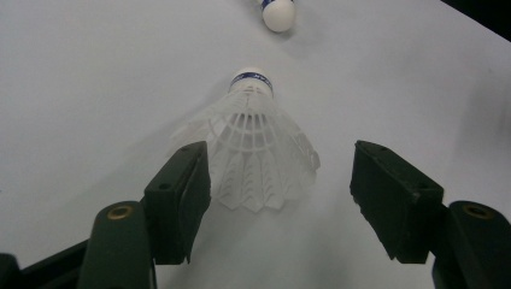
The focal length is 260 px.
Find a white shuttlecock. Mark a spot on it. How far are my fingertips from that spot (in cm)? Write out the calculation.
Where the fingertips would meet: at (278, 161), depth ≈ 11.4 cm
White shuttlecock: at (277, 22), depth ≈ 19.8 cm
Forward = object depth - fingertip depth = 19.8 - 11.4 = 8.4 cm
Right of the fingertips ≈ 0.7 cm
Down from the fingertips ≈ -10.1 cm
Straight-line distance = √(forward² + right² + down²) = √(8.4² + 0.7² + (-10.1)²) = 13.2 cm
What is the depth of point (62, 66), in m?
0.15
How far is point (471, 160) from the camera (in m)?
0.19
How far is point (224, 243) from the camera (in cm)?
12.4
